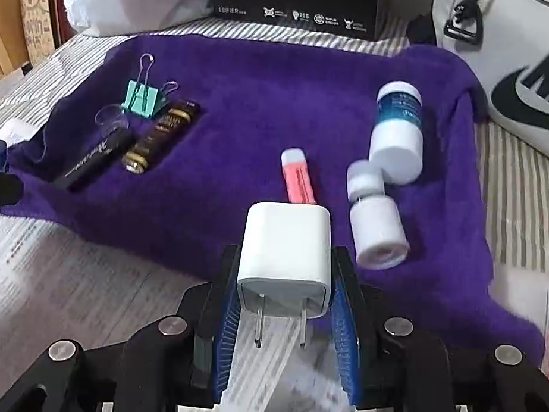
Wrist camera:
To move the view from the white charger plug over to the bottle @ <395, 154>, should the frame pan right or left?
Options: right | left
right

If the white charger plug were packed so it is in the same image column as the bottle @ <395, 154>, would that mean pushing it left?
Options: yes | no
no

